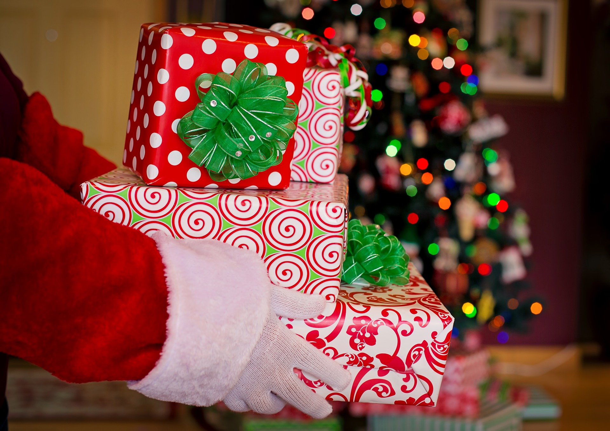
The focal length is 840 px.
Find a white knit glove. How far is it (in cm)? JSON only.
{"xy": [282, 361], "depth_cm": 88.0}
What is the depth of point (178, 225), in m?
0.943
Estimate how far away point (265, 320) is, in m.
0.856
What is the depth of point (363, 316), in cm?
93.2
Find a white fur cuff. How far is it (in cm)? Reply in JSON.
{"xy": [206, 320], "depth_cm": 82.1}
